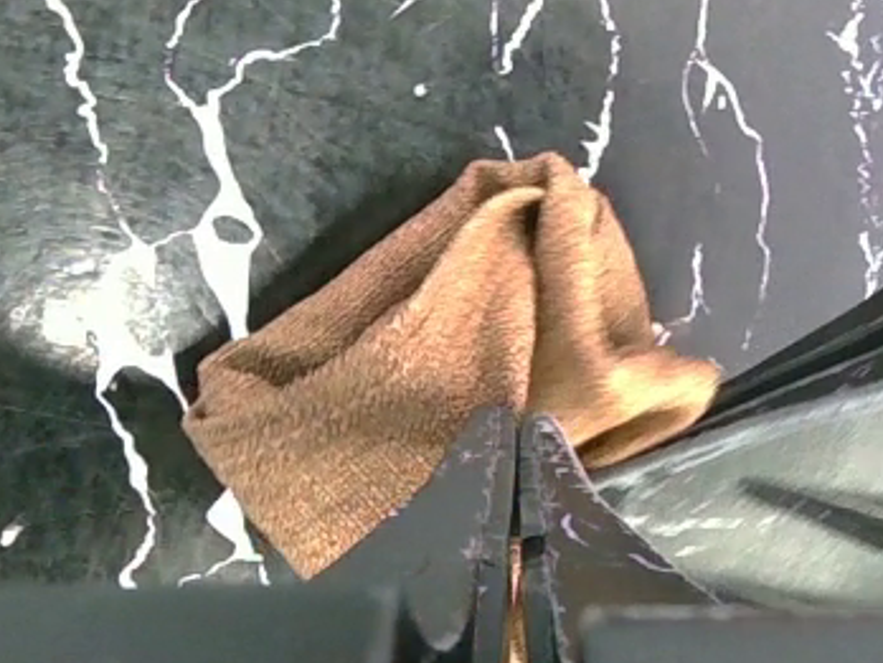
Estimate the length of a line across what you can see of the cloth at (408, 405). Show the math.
Real size ≈ 7.5 cm
Edges: (246, 510), (632, 261)
Size in the image = √((632 - 246)² + (510 - 261)²) = 459 px
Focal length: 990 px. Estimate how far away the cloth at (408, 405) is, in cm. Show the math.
Distance from the camera = focal length × real size / size in the image = 990 × 7.5 / 459 = 16.2 cm
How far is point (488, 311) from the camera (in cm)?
15.8
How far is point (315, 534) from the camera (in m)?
0.16
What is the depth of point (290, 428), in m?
0.15
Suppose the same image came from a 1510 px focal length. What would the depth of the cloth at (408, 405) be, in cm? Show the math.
Distance from the camera = focal length × real size / size in the image = 1510 × 7.5 / 459 = 24.7 cm
